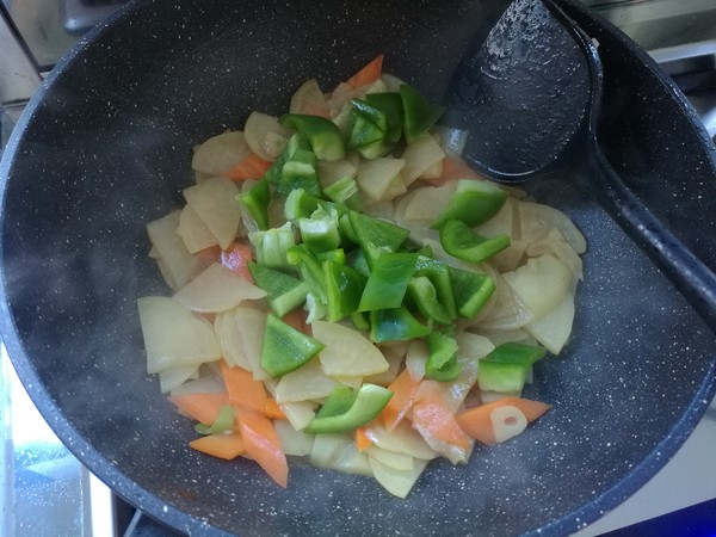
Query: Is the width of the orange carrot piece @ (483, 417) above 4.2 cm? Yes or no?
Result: no
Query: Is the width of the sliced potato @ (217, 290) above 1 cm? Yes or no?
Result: yes
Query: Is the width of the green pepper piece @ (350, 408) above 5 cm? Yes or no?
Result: no
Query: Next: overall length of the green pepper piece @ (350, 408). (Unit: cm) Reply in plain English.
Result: At full length, the green pepper piece @ (350, 408) measures close to 4.2 cm.
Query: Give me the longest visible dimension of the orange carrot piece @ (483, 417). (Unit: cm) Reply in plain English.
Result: Taking its longest dimension, the orange carrot piece @ (483, 417) measures about 4.2 cm.
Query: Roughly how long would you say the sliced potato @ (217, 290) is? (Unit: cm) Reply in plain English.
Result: The overall length of the sliced potato @ (217, 290) works out to 4.3 cm.
